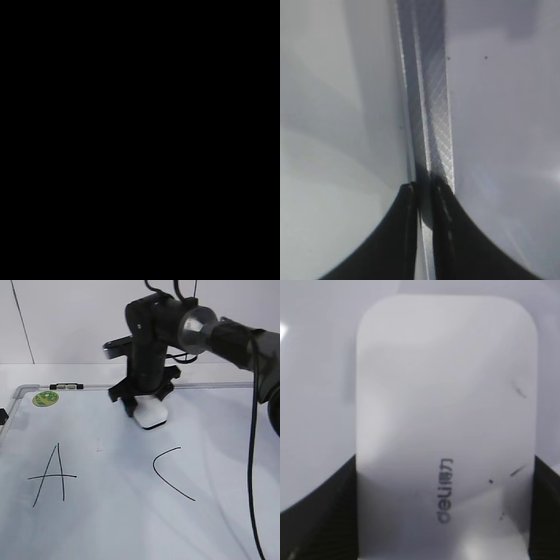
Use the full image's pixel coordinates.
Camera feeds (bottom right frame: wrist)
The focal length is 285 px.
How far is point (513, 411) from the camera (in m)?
0.096
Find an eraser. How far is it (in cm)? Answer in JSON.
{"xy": [444, 425], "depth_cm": 9.5}
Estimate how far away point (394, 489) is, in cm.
9.7
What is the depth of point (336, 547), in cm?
7.9
